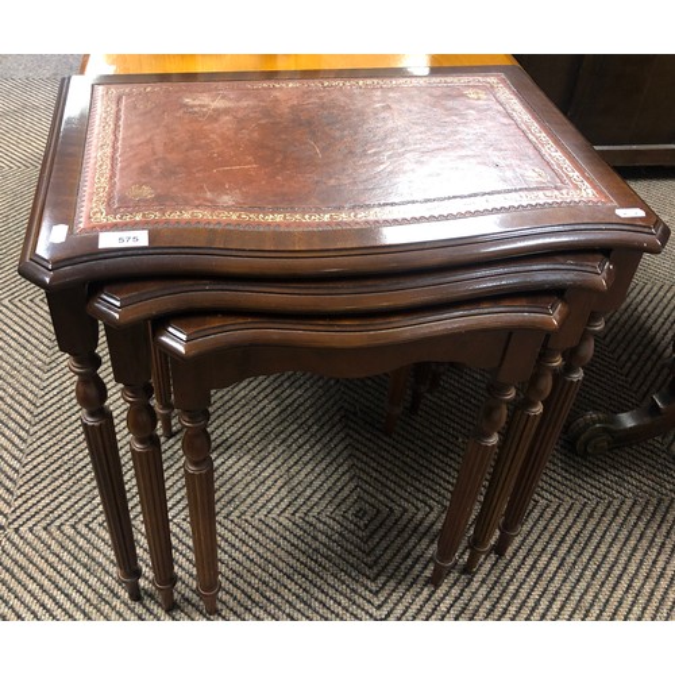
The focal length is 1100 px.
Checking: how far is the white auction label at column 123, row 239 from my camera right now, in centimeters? That's 96 cm.
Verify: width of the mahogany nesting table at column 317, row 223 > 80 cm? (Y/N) N
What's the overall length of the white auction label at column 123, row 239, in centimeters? Around 4 cm long.
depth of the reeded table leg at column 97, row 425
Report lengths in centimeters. Depth: 108 cm.
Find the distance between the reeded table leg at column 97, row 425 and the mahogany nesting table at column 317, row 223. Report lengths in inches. Somewhere around 12 in.
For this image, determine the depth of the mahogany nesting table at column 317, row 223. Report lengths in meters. That's 1.00 m.
